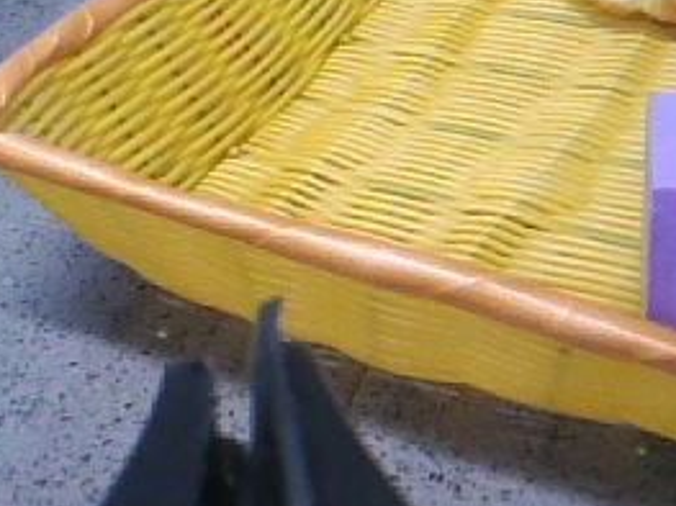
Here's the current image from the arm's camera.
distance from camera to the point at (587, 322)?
283 millimeters from the camera.
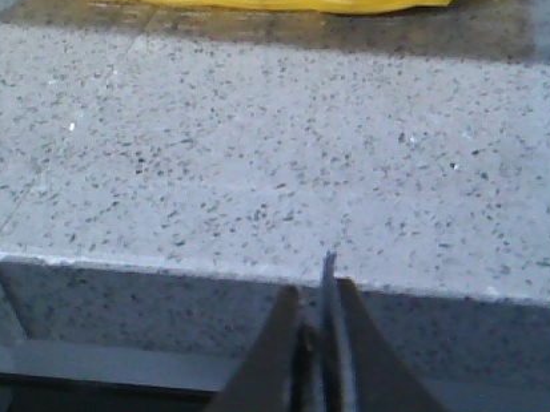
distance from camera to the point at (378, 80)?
238 millimeters from the camera.
